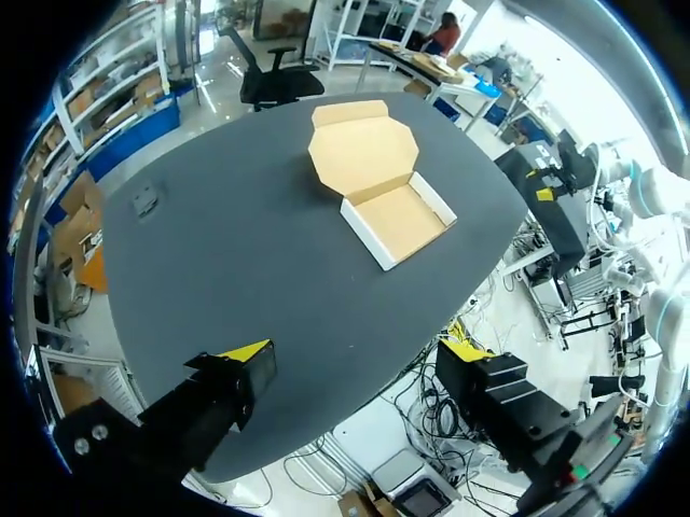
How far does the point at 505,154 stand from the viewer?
0.945 metres

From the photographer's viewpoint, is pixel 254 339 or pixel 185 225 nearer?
pixel 254 339

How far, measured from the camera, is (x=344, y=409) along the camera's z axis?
0.974 ft

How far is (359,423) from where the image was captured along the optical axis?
2.777 feet

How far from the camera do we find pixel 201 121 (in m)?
1.355

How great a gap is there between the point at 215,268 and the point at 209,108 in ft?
7.289

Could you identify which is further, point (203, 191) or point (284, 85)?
point (284, 85)

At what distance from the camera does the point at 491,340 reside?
1257 millimetres

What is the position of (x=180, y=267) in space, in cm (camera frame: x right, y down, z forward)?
(-30.2, 0.2, 30.8)

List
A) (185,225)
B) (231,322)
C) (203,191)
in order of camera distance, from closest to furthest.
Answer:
1. (231,322)
2. (185,225)
3. (203,191)

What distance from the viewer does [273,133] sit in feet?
1.530

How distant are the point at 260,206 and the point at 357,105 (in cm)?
27.5

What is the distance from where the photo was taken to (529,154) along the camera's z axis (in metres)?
0.910

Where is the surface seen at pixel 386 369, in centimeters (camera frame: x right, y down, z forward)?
(5.0, 16.6, 33.6)

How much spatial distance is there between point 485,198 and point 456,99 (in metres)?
3.307

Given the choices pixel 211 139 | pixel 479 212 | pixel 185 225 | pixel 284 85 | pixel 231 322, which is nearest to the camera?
pixel 231 322

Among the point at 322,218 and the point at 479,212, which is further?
the point at 479,212

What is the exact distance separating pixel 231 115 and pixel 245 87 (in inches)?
22.86

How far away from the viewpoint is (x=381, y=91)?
2.093 meters

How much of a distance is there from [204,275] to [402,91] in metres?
3.122

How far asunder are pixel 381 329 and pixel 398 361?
0.205 ft

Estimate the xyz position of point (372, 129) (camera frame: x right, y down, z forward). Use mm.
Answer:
(35, -280, 401)

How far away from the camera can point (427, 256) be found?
43.4cm
